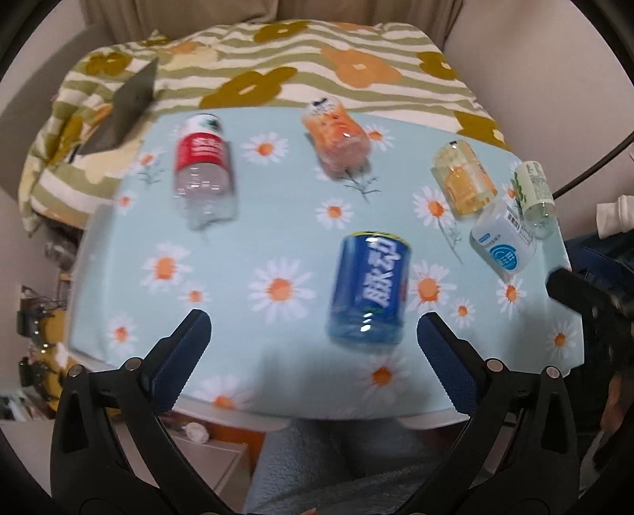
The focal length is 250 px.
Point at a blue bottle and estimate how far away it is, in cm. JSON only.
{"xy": [371, 288], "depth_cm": 17.7}
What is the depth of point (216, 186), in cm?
22.7
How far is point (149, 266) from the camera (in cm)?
23.3
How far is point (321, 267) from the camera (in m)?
0.243
